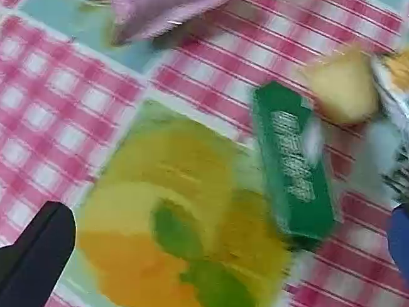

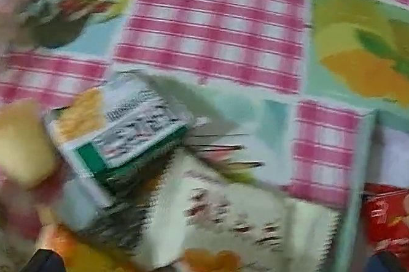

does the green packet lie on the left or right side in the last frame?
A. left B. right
A
